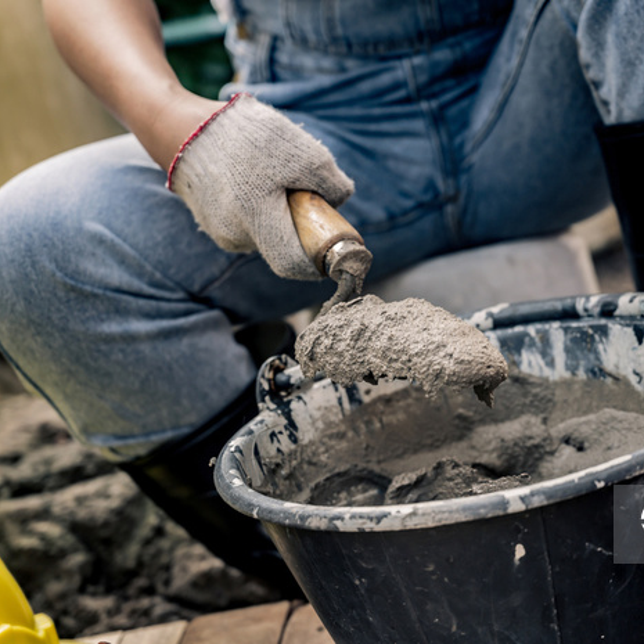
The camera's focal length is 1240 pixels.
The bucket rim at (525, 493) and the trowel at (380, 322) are 0.191m apart.
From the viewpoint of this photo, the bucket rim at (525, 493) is 0.731m away.
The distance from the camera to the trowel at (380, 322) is 0.869m.
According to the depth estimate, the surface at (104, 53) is 1.043m from the camera.
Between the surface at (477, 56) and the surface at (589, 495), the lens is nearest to the surface at (589, 495).
